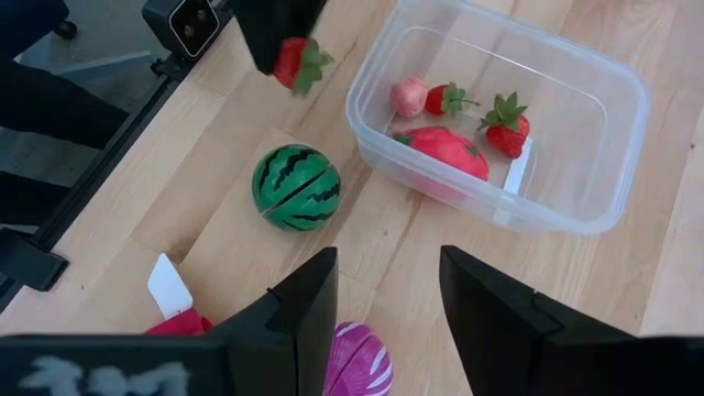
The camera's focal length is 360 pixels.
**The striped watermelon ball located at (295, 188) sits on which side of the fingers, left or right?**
left

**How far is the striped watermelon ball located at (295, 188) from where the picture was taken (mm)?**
225

